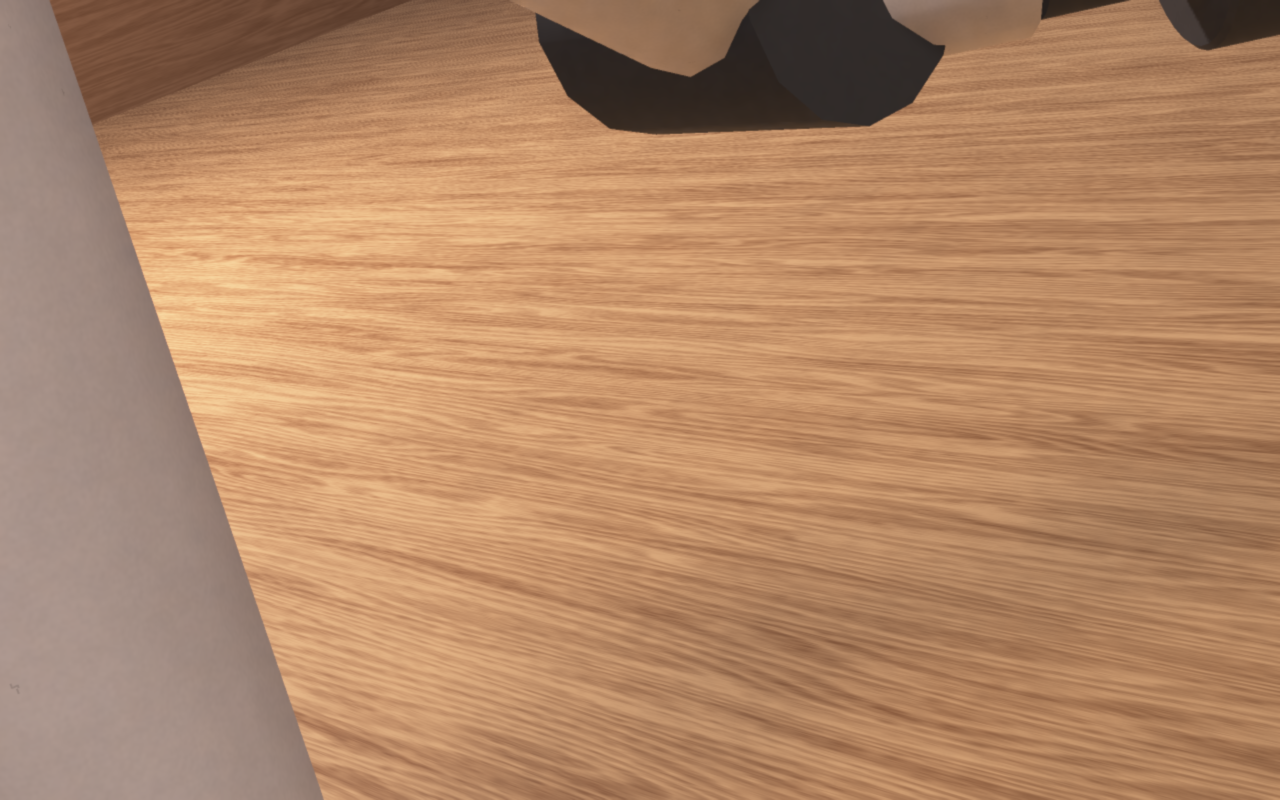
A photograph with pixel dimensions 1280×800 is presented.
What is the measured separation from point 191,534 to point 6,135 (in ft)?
0.16

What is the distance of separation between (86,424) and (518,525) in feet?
2.39

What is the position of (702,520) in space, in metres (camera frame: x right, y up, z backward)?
(0.030, -0.058, -0.857)

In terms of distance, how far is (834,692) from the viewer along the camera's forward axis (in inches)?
26.70

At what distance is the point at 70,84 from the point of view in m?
0.20

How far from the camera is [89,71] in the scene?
10.167 ft

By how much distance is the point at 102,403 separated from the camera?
0.630 ft

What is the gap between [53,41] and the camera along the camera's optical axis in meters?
0.19

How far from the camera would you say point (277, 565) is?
37.73 inches

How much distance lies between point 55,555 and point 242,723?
3.3cm

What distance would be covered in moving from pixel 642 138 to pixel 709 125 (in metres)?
1.26

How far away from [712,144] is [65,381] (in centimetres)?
143.4

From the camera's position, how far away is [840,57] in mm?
425

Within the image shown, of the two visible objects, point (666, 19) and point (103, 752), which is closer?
point (103, 752)

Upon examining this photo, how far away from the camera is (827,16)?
42.1cm

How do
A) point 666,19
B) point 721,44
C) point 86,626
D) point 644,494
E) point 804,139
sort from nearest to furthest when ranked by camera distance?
point 86,626
point 666,19
point 721,44
point 644,494
point 804,139

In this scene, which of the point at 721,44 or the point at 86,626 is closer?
the point at 86,626

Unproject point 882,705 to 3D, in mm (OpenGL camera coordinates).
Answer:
(89, -113, -660)

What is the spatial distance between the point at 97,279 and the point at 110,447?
0.02 metres

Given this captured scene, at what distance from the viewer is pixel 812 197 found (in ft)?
4.39

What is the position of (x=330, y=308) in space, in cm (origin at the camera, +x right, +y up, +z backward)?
(-24.9, 7.4, -144.1)

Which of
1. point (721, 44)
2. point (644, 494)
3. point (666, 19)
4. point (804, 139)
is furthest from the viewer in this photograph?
point (804, 139)
